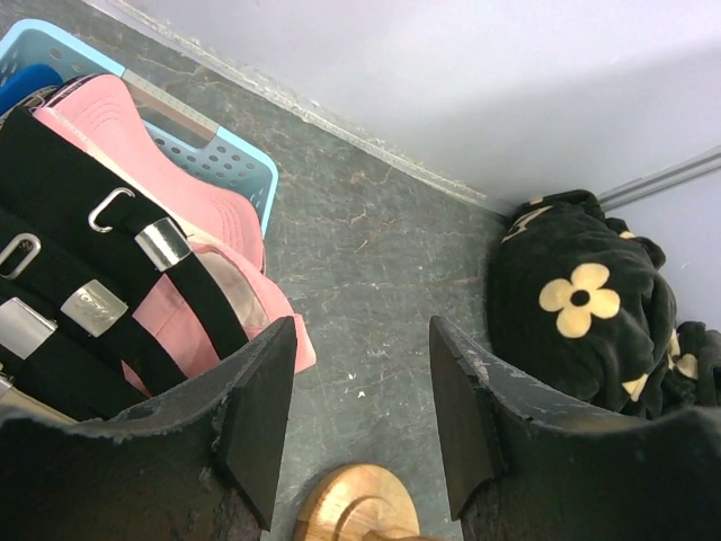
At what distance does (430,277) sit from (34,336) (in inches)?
21.30

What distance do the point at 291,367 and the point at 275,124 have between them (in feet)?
1.527

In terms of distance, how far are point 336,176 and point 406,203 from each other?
0.139 m

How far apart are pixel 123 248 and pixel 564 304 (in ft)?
1.888

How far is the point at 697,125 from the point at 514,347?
44.7cm

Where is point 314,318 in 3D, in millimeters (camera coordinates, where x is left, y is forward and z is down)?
(59, 496, 55)

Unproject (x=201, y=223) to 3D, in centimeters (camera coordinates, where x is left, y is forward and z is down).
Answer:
(13.6, 35.8, -3.8)

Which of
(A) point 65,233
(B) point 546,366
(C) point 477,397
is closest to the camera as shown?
(C) point 477,397

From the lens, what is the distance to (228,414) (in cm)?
7.7

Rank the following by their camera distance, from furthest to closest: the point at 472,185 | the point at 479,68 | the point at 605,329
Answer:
the point at 472,185, the point at 605,329, the point at 479,68

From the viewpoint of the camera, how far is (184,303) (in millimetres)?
227

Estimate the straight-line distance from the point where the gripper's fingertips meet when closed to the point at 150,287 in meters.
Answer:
0.122

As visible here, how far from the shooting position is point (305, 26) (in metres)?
0.466

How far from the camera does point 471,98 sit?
1.903 feet

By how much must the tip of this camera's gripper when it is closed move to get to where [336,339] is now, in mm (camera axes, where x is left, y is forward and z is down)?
(34, 359, 61)

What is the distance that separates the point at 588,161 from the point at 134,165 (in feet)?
2.306

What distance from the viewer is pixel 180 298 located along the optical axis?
8.92 inches

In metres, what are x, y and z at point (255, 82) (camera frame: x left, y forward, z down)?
(0.135, 0.526, -0.225)

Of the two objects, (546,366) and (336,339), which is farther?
(546,366)

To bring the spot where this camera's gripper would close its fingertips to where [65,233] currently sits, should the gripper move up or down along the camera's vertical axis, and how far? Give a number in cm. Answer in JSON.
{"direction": "up", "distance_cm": 3.5}

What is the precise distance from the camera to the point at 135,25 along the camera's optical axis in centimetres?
44.7

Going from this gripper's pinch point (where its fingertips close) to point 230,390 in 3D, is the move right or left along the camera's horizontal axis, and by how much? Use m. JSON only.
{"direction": "left", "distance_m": 0.024}

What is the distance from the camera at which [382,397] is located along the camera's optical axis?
0.530 m

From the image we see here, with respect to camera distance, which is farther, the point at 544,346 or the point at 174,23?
the point at 544,346

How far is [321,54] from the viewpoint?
1.636 ft

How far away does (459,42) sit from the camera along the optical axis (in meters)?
0.495

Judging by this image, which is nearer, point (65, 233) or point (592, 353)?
point (65, 233)
